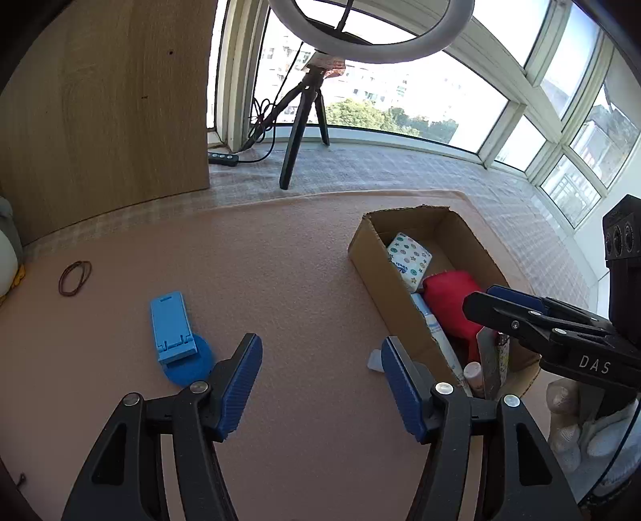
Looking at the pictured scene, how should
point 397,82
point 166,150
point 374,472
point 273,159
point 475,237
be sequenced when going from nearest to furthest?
point 374,472 < point 166,150 < point 475,237 < point 273,159 < point 397,82

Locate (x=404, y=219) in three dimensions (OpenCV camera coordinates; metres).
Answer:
(0.105, -0.069, 0.298)

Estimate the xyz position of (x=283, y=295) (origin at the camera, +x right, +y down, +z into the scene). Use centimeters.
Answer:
(-4.0, 2.3, 25.4)

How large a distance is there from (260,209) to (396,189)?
0.257m

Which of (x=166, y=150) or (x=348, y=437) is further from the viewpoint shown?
(x=166, y=150)

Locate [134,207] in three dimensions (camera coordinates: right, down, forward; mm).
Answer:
(-271, -95, 273)

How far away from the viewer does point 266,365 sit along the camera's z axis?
209 millimetres

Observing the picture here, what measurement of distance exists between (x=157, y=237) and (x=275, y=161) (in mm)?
240

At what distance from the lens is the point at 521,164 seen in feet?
3.142

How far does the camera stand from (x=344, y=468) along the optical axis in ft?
0.549

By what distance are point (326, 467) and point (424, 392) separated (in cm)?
16.1

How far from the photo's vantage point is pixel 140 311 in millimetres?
201

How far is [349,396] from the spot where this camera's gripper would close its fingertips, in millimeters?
115

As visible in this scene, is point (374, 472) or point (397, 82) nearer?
point (374, 472)

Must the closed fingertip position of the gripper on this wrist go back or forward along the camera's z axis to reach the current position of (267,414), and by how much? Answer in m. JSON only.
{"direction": "forward", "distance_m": 0.053}

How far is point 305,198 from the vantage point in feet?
1.142

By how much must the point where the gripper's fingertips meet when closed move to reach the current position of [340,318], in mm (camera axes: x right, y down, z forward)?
(20, 12, 123)

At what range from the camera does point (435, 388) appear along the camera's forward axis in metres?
0.072

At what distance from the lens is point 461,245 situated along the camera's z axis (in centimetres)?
32.0

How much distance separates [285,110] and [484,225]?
0.493 metres

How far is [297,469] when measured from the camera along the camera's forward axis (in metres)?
0.160

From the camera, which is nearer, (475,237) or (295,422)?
(295,422)

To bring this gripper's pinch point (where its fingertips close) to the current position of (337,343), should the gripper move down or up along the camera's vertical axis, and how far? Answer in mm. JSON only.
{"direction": "down", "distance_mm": 35}

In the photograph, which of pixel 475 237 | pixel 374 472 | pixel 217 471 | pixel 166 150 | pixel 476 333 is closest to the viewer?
pixel 217 471

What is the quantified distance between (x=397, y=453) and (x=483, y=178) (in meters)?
0.847

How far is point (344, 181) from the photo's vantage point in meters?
0.407

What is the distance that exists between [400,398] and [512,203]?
0.890 metres
